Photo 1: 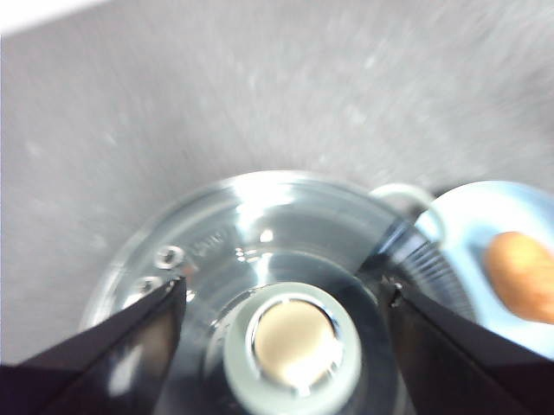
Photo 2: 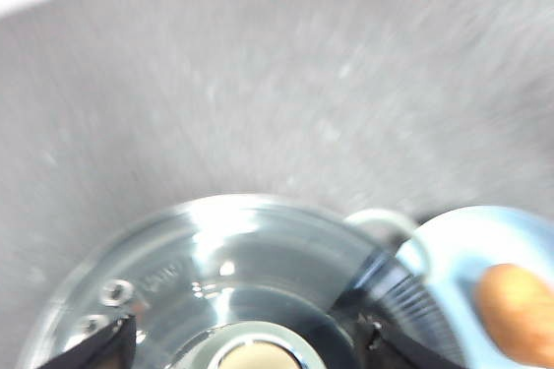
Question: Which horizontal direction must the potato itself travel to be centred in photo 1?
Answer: Left.

